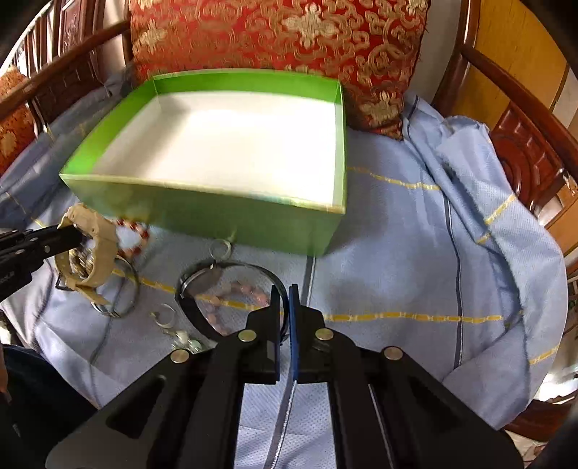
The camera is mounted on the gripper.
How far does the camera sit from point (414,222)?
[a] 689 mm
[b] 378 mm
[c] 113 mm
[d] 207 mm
d
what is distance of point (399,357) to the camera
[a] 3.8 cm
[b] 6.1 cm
b
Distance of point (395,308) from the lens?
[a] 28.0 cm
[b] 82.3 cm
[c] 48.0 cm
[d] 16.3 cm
d
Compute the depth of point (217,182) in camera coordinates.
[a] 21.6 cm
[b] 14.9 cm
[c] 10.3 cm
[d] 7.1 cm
a
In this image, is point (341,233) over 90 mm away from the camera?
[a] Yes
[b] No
a
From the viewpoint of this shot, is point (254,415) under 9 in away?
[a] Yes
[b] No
a
